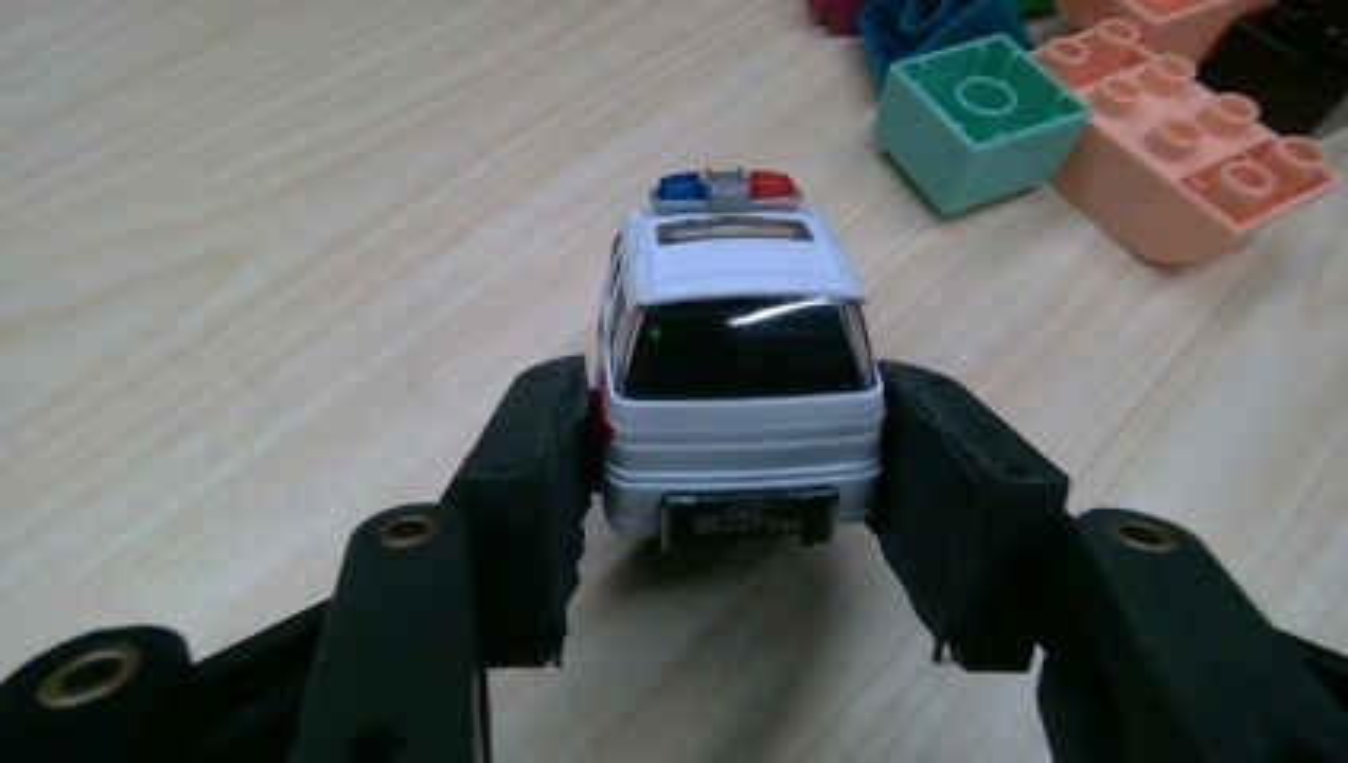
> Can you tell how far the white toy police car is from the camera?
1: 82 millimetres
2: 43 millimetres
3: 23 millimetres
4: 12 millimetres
1
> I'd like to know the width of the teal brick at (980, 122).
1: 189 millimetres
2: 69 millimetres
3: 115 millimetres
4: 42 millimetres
4
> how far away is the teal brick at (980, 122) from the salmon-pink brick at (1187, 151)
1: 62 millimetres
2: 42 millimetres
2
